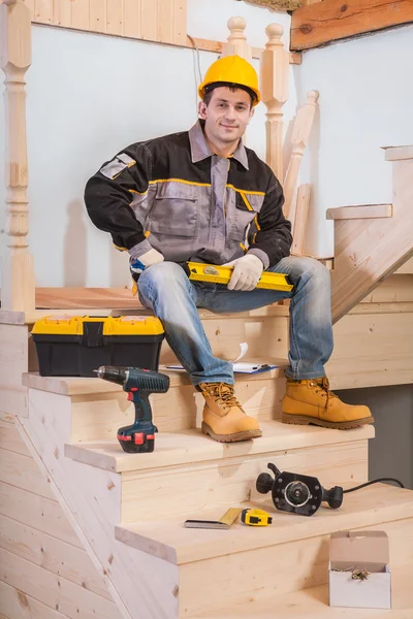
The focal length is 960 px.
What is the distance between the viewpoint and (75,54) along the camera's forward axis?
11.6 feet

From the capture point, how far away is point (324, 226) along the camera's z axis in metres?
4.11

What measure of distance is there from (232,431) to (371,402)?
6.13 feet

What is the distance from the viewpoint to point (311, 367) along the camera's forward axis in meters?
2.84

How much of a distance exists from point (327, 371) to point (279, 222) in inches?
30.0

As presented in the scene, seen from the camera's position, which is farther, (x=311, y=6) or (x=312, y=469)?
(x=311, y=6)

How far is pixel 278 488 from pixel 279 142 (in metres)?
1.35

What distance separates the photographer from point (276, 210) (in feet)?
10.1

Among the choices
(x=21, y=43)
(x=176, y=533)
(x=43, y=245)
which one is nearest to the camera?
(x=176, y=533)

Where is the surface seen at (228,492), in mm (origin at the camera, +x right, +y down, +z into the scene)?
(59, 489, 2551)

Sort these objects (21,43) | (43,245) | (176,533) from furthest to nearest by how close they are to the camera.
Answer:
1. (43,245)
2. (21,43)
3. (176,533)

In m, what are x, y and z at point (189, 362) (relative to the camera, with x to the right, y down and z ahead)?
(-0.05, 0.15, 2.63)

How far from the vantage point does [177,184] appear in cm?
289

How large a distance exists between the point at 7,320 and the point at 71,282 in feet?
2.80

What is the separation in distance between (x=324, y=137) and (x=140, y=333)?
1858 mm

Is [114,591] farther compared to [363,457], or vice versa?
[363,457]

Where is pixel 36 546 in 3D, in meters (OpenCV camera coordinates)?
(-0.49, 0.68, 2.73)

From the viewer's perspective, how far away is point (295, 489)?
246 cm

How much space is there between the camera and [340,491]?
8.18 ft

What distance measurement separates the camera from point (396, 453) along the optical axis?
4.20 meters

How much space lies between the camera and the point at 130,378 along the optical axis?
7.76 feet

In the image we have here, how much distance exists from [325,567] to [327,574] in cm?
2

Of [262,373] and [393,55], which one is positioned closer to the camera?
[262,373]
